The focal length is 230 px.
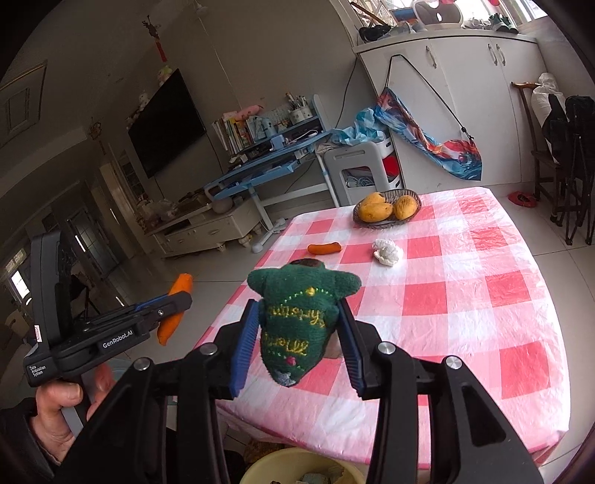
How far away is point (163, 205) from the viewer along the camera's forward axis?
2194 millimetres

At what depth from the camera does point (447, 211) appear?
14.30 inches

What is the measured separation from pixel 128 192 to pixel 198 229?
7.210 ft

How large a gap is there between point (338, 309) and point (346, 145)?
123.5cm

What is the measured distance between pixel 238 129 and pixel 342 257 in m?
1.458

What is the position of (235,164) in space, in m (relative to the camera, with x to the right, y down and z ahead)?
(-0.433, -0.602, 1.501)

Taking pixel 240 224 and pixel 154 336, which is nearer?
pixel 154 336

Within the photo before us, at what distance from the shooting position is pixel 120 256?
394.4 cm

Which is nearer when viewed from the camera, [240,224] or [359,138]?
[359,138]

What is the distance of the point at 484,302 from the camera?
19.0 centimetres

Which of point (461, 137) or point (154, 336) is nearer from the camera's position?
point (461, 137)

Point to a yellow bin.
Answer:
(297, 465)

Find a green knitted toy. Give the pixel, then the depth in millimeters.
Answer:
[301, 319], 103 millimeters

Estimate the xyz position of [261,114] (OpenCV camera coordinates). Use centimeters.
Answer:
(-25.9, -98.7, 144.2)

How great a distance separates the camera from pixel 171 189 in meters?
2.305

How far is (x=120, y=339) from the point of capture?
0.110 meters

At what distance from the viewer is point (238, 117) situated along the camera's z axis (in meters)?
1.422

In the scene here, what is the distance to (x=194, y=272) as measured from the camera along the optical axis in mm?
1818

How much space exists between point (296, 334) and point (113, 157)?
13.038 ft
